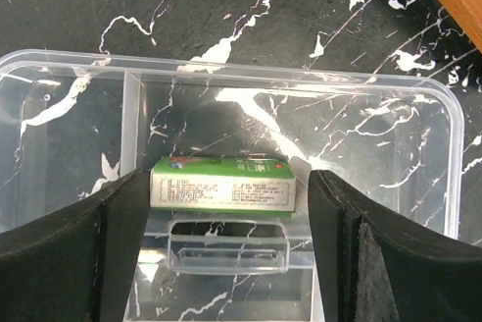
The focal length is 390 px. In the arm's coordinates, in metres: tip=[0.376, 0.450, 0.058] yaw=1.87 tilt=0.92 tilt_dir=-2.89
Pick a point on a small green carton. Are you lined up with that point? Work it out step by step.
Small green carton: at (186, 183)
Where the gripper would land if lowered straight down: (228, 175)
Gap right in the picture ≈ -0.016 m
Gap up in the picture ≈ -0.002 m
Picture right, in the arm's axes = (cos(yaw), sin(yaw)) = (cos(1.87), sin(1.87)) = (-0.295, 0.956)
Picture up, in the arm's axes = (-sin(yaw), cos(yaw)) = (-0.956, -0.295)
Move = gap right × picture right + gap up × picture up = -0.016 × (-0.295, 0.956) + (-0.002) × (-0.956, -0.295) = (0.007, -0.015) m
New position = tip + move = (0.376, 0.450) + (0.007, -0.015) = (0.383, 0.435) m
Length of the move = √(0.007² + (-0.015)²) = 0.017 m
Lined up (within 0.02 m)? 0.017 < 0.02, so yes
